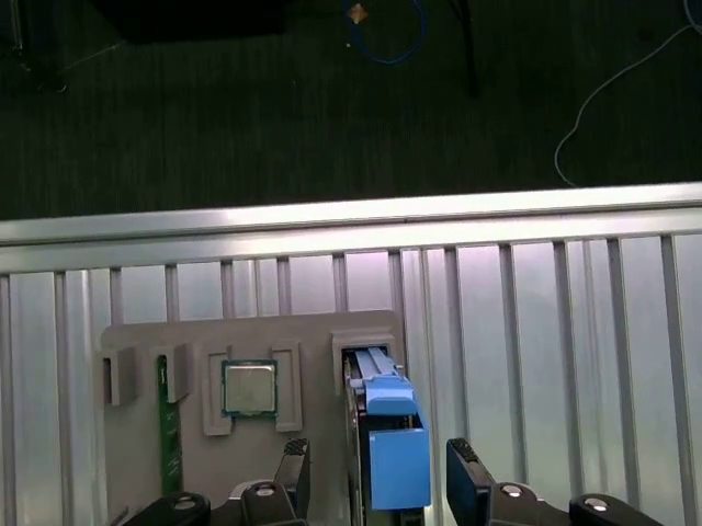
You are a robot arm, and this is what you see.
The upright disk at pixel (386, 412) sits 153 millimetres from the camera.
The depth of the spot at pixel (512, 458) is 305 millimetres.
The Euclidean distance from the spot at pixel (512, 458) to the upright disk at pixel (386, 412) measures 201 millimetres.
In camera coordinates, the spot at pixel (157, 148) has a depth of 1106 millimetres.
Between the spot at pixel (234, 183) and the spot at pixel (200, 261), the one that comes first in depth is the spot at pixel (200, 261).
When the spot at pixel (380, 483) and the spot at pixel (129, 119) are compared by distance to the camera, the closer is the spot at pixel (380, 483).
